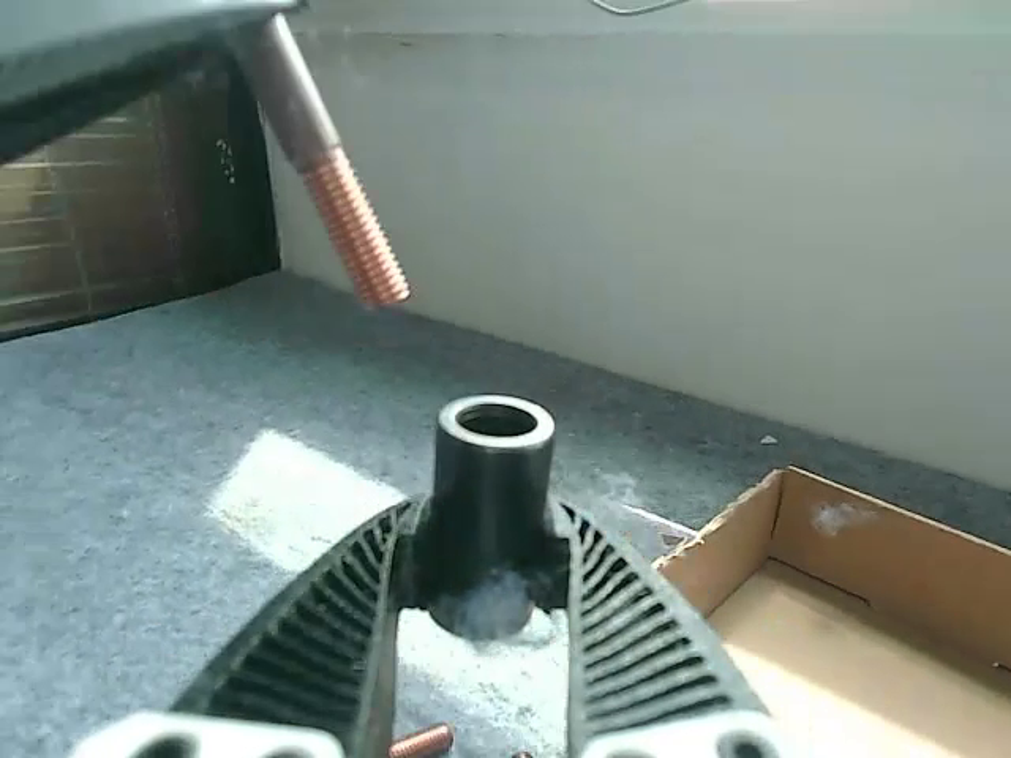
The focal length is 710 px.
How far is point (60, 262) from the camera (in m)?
0.623
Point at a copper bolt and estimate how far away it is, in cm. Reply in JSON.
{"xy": [356, 232], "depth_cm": 12.9}
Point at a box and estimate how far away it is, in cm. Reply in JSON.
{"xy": [861, 615], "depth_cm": 31.9}
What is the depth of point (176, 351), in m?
0.582
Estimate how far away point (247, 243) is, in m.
0.759
